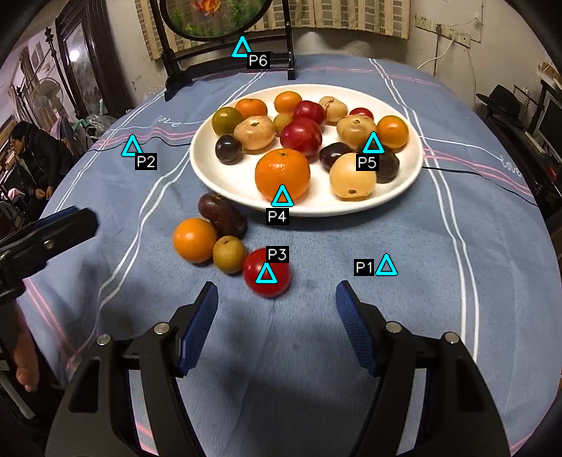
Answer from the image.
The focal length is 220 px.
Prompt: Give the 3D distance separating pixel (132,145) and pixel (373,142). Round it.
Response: 0.38 meters

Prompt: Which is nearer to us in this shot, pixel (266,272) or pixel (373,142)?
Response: pixel (266,272)

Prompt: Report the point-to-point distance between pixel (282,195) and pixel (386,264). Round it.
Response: 0.10 meters

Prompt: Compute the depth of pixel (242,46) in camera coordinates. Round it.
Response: 0.85 meters

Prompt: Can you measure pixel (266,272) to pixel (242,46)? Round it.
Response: 1.26 meters

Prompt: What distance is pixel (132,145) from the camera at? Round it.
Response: 0.30 meters

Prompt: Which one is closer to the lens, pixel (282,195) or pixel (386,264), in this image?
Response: pixel (386,264)

